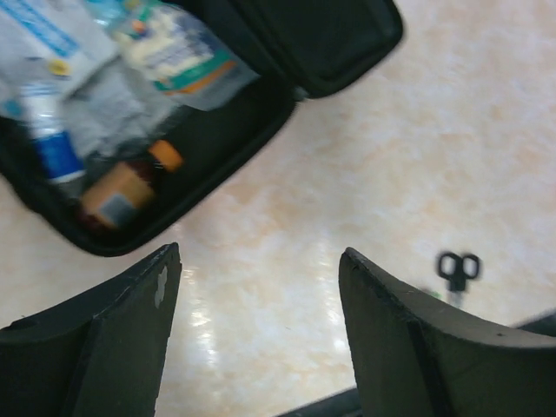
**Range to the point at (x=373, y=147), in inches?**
Somewhere near 17.5 inches.

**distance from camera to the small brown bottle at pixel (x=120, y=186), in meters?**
I'd say 0.307 meters.

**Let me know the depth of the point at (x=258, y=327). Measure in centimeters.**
The depth is 39.6 centimeters.

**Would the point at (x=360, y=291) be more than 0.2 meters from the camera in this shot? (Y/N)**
N

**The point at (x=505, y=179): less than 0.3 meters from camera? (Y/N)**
N

